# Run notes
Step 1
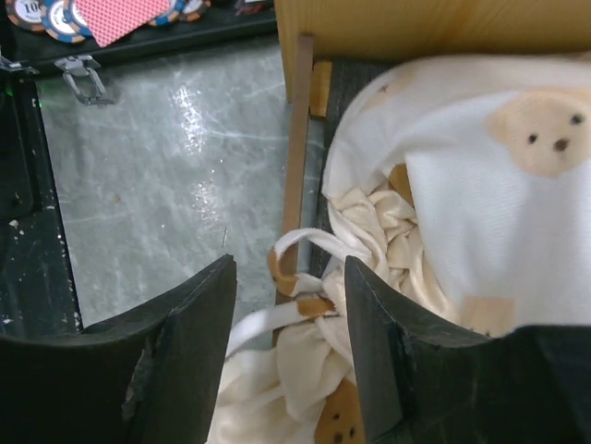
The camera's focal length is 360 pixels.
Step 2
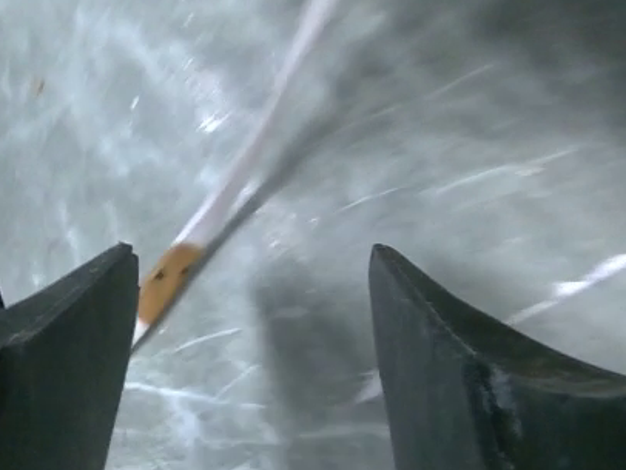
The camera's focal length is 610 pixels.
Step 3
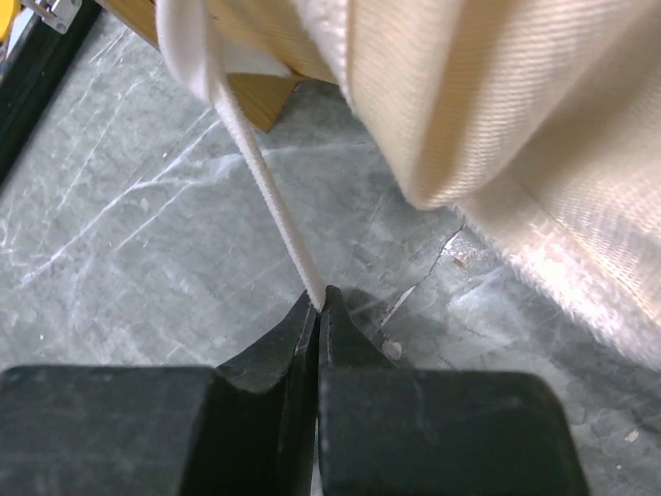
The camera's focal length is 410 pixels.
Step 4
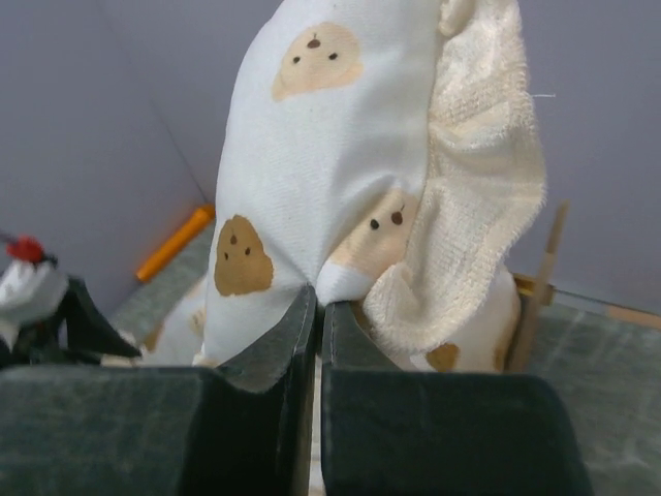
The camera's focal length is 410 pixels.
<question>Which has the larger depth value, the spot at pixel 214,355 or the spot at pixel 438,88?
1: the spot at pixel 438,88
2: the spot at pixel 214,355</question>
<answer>2: the spot at pixel 214,355</answer>
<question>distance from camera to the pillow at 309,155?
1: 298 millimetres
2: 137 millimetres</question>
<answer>2: 137 millimetres</answer>
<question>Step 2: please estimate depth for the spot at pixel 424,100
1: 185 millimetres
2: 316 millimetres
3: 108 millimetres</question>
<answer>1: 185 millimetres</answer>
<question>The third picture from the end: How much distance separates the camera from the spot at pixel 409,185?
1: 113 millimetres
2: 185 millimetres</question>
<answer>2: 185 millimetres</answer>
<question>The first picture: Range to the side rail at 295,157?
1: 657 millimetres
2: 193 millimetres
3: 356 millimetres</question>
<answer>2: 193 millimetres</answer>
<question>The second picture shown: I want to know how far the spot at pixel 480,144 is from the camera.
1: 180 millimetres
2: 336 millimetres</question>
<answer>1: 180 millimetres</answer>
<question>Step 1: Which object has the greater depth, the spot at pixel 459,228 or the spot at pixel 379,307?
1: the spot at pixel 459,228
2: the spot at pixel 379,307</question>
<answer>1: the spot at pixel 459,228</answer>
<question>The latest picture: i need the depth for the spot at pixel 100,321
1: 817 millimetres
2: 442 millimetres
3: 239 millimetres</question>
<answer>2: 442 millimetres</answer>
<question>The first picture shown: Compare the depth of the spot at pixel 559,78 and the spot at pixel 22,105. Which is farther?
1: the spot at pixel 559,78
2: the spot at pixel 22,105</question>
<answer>2: the spot at pixel 22,105</answer>
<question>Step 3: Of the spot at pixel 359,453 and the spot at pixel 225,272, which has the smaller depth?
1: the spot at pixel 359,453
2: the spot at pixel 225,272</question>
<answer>1: the spot at pixel 359,453</answer>
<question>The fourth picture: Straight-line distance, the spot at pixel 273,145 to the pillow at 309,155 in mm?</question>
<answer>19 millimetres</answer>
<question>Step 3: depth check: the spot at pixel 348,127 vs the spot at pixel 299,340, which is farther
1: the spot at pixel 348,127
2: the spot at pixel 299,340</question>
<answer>1: the spot at pixel 348,127</answer>
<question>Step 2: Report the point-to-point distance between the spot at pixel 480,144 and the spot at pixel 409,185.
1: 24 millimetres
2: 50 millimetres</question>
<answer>1: 24 millimetres</answer>
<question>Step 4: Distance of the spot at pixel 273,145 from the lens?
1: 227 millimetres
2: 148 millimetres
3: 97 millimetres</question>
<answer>2: 148 millimetres</answer>
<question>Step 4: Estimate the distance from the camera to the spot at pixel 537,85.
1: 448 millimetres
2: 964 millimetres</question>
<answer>1: 448 millimetres</answer>
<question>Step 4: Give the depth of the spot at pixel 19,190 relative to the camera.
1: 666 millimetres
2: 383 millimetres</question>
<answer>1: 666 millimetres</answer>
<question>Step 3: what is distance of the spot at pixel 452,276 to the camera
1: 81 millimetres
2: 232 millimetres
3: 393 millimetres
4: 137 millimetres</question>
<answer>4: 137 millimetres</answer>
